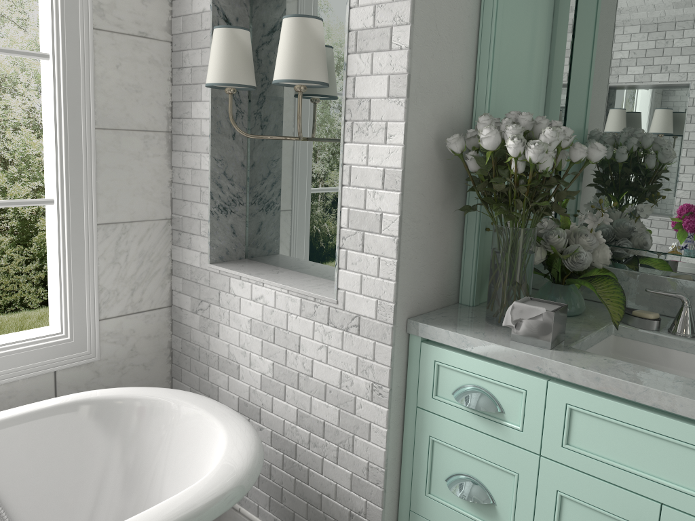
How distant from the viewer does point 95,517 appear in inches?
79.9

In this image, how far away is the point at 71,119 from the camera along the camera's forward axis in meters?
2.20

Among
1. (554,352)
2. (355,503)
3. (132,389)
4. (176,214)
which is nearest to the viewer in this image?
(554,352)

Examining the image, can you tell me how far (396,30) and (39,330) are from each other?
68.1 inches

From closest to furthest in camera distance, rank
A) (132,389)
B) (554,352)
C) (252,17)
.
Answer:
(554,352) → (132,389) → (252,17)

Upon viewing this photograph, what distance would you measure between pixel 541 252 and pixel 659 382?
0.59 metres

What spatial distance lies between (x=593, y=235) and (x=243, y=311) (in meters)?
1.27

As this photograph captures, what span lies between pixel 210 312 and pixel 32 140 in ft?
18.3

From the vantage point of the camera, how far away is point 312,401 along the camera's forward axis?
81.7 inches

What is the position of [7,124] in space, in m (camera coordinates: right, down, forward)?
(-3.78, -1.23, 6.68)

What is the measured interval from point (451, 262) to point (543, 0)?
0.98 meters

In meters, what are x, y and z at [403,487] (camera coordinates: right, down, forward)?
(0.18, 0.81, 1.94)

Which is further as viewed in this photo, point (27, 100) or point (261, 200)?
point (27, 100)

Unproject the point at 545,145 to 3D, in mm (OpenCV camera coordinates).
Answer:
(531, -241, 1615)

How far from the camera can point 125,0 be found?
2.29 metres

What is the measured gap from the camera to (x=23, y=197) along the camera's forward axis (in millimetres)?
6908

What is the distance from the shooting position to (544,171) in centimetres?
166

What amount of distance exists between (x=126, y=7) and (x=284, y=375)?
1517mm

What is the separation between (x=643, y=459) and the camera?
1.43 metres

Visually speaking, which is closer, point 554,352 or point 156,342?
point 554,352

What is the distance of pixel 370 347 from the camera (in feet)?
6.15

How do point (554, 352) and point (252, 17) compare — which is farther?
point (252, 17)

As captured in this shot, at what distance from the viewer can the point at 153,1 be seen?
2.38 meters
